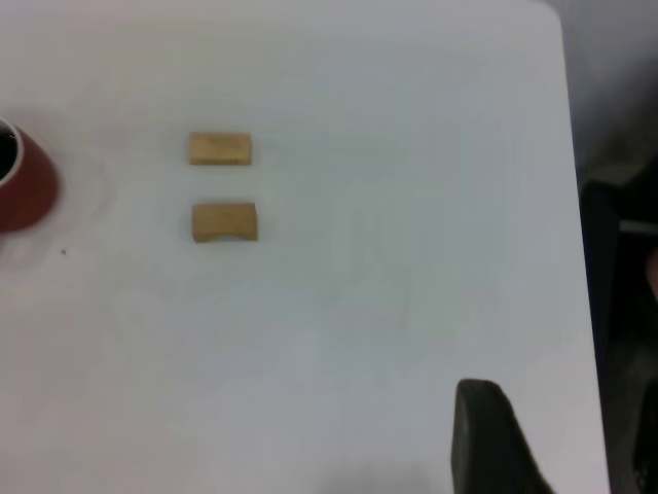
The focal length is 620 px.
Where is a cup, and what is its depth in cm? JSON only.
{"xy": [22, 185], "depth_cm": 55.4}
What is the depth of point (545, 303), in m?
0.625
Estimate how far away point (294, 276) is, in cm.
61.4
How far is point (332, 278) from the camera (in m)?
0.616
